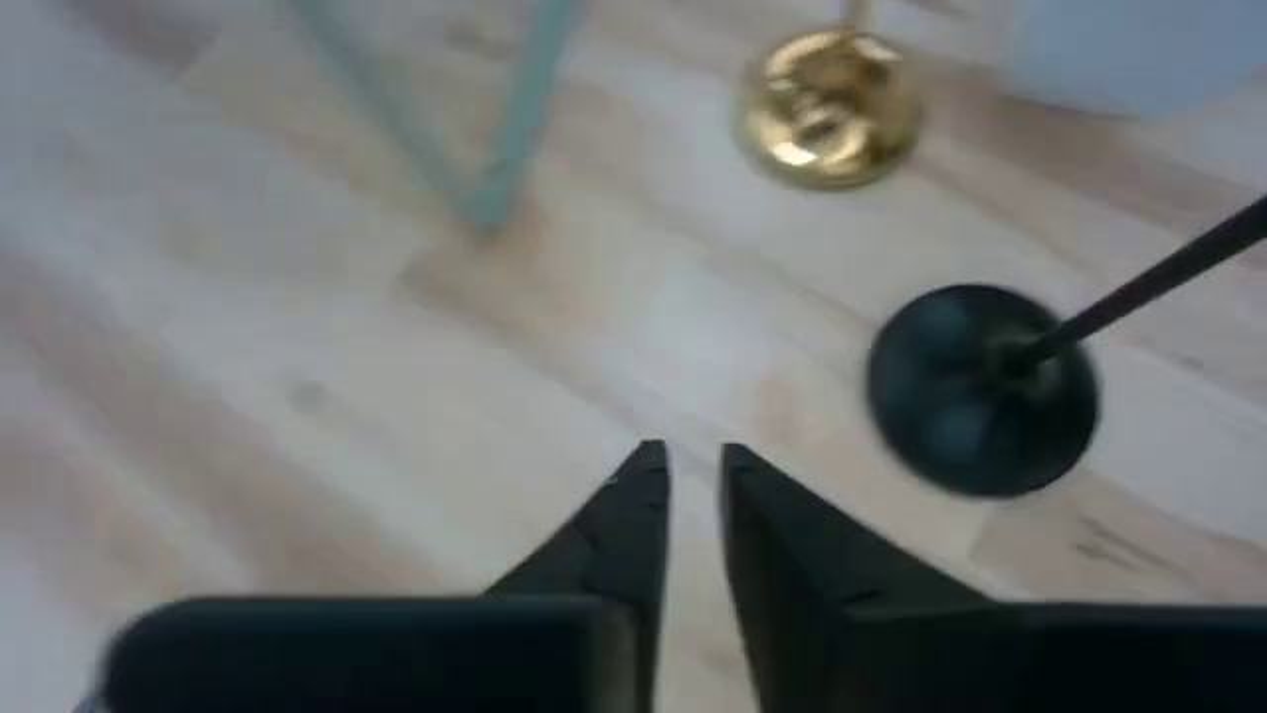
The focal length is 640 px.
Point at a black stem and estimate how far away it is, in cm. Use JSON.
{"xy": [1083, 323], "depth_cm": 14.4}
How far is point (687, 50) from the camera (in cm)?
25.6
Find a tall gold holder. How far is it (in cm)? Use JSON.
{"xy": [828, 101], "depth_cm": 22.7}
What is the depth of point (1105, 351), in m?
0.205
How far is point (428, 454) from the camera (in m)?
0.222
